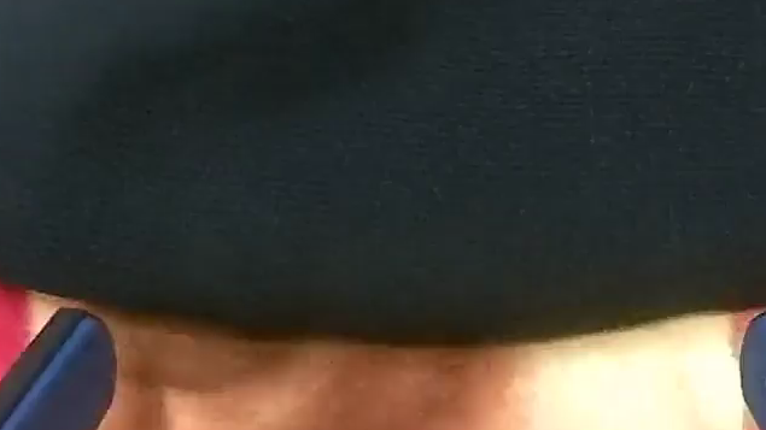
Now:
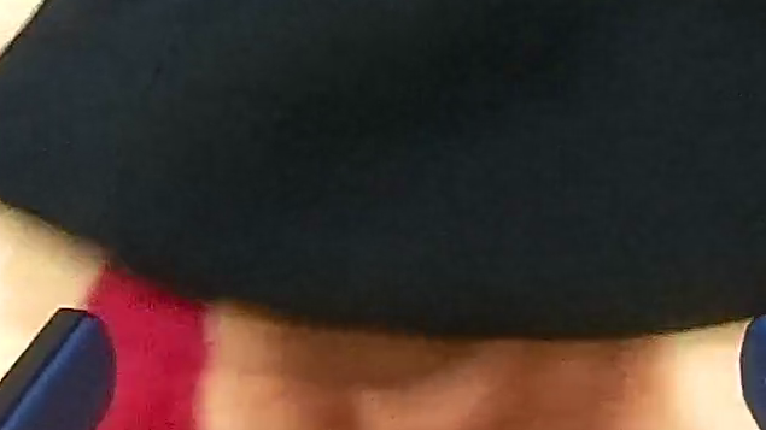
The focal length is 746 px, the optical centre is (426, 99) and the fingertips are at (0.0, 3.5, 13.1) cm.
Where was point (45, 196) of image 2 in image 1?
out of view
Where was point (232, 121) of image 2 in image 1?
[99, 107]
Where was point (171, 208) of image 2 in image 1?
[25, 196]
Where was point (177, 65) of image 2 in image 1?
[44, 50]
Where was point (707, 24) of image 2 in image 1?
out of view
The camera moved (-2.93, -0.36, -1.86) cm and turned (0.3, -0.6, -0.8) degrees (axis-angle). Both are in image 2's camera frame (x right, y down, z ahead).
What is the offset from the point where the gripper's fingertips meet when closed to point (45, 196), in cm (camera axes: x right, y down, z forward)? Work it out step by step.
In image 1: out of view, so can't triangulate
Estimated depth: about 14.6 cm
Right of the camera: about -8.3 cm
Down from the camera: about 2.1 cm
Offset = (right, down, depth) - fingertips = (-8.3, 2.1, 14.6) - (0.0, 3.5, 13.1) = (-8.3, -1.4, 1.5) cm
Is that point where the fingertips would close? no
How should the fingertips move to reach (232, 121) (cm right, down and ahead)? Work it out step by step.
In image 1: (99, 107)
Lens distortion: too large to triangulate
Estimated depth: about 15.7 cm
Right of the camera = (x - centre x) * depth / focal length = (232 - 426) * 15.7 / 746 = -4.1 cm
Down from the camera = (y - centre y) * depth / focal length = (121 - 99) * 15.7 / 746 = 0.5 cm
Offset = (right, down, depth) - fingertips = (-4.1, 0.5, 15.7) - (0.0, 3.5, 13.1) = (-4.1, -3.0, 2.6) cm
Is that point where the fingertips would close? no
